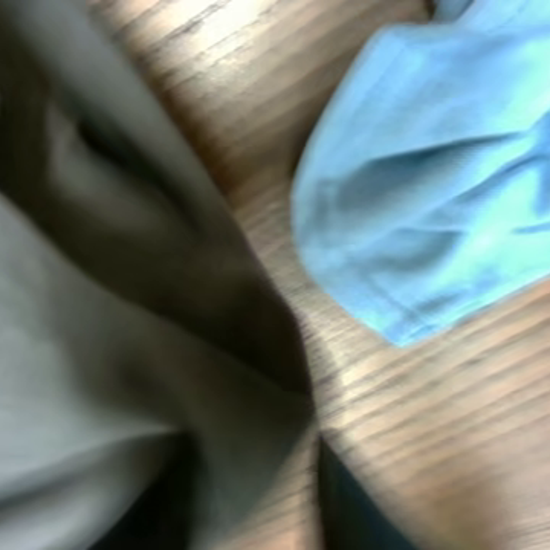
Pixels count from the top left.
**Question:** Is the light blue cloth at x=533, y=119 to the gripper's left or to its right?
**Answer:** right

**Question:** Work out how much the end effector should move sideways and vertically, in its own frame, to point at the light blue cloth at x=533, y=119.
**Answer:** right by 76 millimetres, up by 54 millimetres

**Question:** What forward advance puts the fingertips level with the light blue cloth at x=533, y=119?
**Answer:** 67 millimetres

